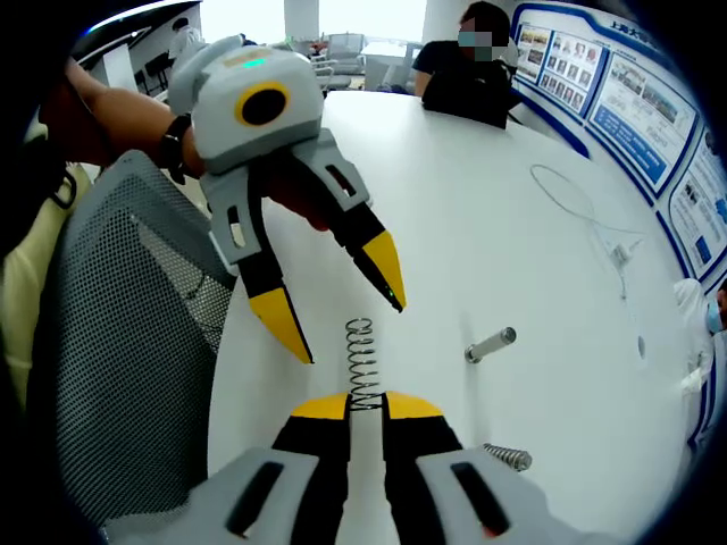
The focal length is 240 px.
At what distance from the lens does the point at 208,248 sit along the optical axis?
19.0 centimetres

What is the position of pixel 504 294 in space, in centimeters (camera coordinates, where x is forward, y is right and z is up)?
(21.7, 14.1, -1.5)

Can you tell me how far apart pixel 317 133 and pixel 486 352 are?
191mm

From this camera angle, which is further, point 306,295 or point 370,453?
point 306,295

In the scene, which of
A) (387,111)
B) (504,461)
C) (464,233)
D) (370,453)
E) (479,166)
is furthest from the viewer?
(387,111)

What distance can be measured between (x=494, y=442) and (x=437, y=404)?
0.067m

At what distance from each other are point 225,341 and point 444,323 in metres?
0.194

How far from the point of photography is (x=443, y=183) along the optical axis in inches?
11.74

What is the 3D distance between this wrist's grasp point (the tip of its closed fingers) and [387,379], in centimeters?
5.2

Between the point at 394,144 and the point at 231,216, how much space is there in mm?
318

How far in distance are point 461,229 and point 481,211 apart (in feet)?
0.172

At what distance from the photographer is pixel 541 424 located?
15.0 centimetres

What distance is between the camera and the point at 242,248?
11.6 centimetres

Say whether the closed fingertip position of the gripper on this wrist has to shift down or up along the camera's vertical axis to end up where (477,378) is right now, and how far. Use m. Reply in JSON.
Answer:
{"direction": "down", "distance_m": 0.021}

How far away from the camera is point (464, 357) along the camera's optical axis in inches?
7.26

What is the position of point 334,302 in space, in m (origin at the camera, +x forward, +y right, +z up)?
(0.204, -0.028, -0.019)

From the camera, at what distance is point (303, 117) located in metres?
0.099

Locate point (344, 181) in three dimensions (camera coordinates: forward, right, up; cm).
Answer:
(13.4, -1.4, 5.9)

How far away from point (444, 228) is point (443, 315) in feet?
0.342

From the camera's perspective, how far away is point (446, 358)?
0.184 m

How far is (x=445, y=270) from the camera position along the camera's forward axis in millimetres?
226

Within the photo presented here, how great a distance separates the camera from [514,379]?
0.570 feet

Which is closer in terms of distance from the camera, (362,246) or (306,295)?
(362,246)

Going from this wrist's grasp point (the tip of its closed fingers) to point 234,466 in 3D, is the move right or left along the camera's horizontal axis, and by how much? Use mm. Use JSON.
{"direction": "left", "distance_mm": 43}

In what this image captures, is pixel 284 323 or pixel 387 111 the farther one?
pixel 387 111

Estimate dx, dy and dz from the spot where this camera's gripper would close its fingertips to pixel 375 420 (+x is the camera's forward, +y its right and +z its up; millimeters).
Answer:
(32, 2, -43)

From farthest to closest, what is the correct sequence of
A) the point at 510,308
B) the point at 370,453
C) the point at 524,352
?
the point at 510,308
the point at 524,352
the point at 370,453
